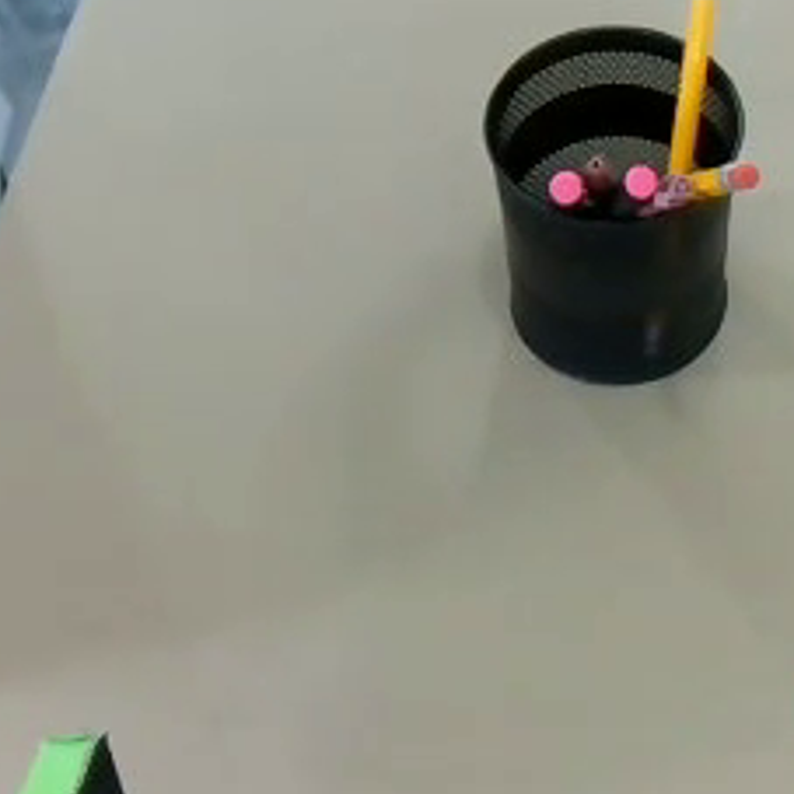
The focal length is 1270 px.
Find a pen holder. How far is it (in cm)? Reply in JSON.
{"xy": [613, 292], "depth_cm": 40.7}
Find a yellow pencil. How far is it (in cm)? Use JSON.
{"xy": [694, 75], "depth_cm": 37.7}
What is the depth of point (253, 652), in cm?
42.7
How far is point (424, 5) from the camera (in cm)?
56.9
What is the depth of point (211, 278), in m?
0.508
